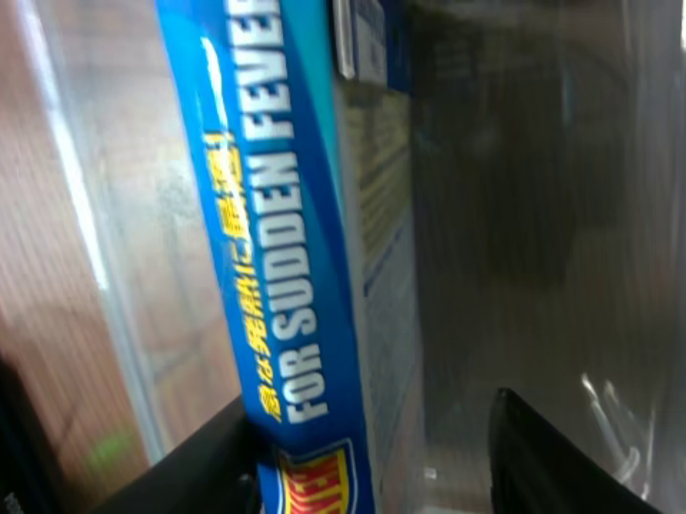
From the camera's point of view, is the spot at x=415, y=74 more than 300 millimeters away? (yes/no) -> No.
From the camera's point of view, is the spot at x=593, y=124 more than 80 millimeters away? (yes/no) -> Yes.
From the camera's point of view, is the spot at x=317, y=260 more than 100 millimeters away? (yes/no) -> No.
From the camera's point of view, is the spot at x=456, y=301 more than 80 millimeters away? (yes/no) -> Yes.
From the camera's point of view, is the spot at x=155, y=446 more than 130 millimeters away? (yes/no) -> Yes.
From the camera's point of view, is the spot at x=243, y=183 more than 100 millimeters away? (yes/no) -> No.
